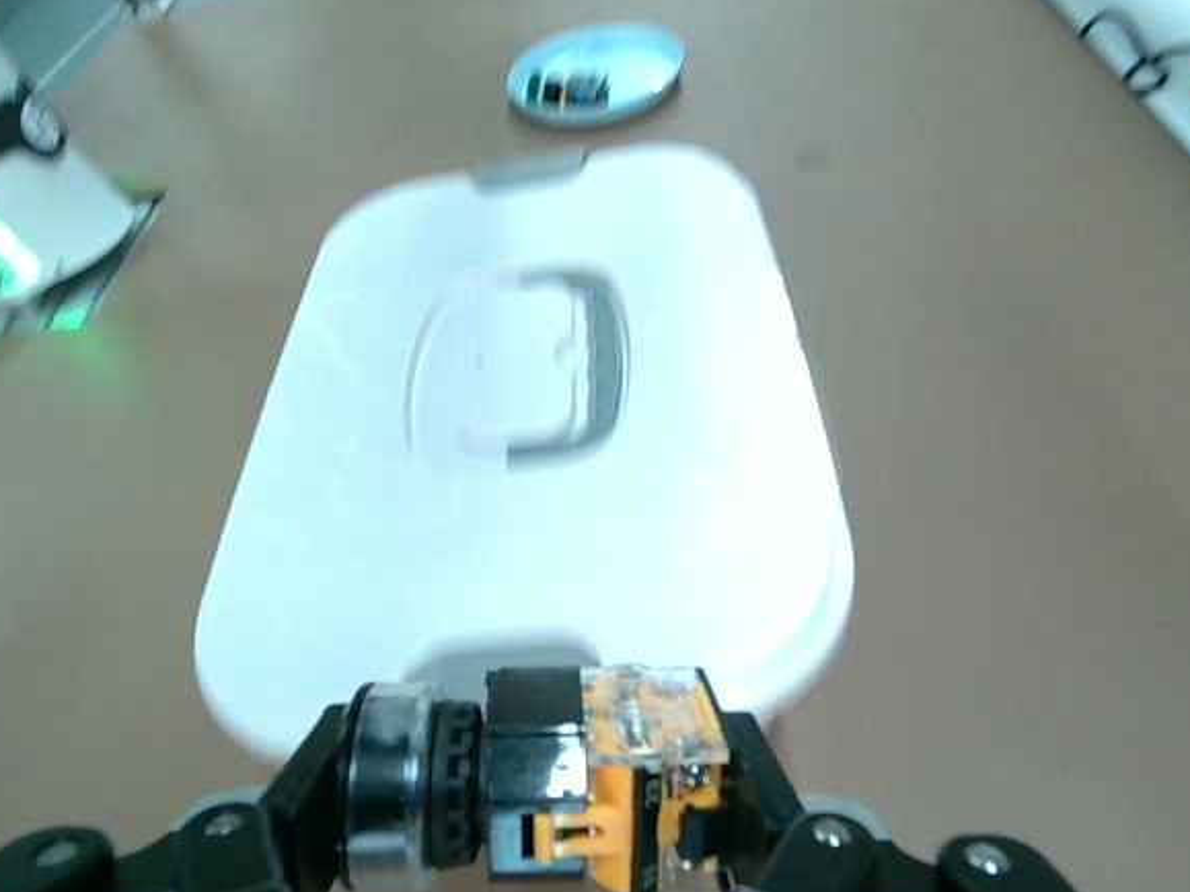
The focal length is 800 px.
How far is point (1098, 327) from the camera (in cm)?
53.0
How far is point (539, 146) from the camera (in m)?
0.781
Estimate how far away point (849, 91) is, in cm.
77.1
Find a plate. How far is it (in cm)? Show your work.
Position in the image: (603, 72)
Opposite edges: (508, 75), (679, 75)
Size in the image = 679 − 508 = 171 px
Physical size ≈ 18.5 cm
Depth = focal length × physical size ÷ size in the image = 800 × 18.5 ÷ 171 = 86.5 cm
